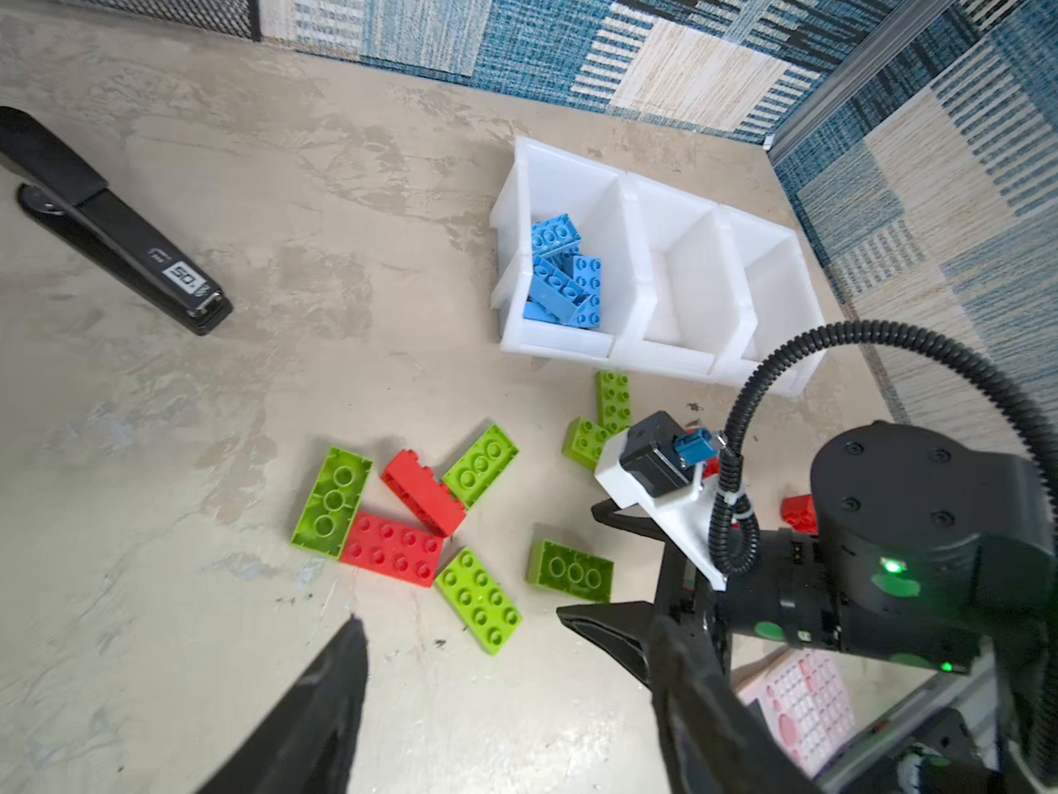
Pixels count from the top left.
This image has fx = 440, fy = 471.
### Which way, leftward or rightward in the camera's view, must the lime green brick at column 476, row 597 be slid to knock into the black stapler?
leftward

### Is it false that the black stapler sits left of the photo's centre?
no

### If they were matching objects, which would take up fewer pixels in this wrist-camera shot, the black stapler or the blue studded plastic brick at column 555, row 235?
the blue studded plastic brick

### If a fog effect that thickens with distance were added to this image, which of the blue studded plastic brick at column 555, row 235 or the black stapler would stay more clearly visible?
the black stapler

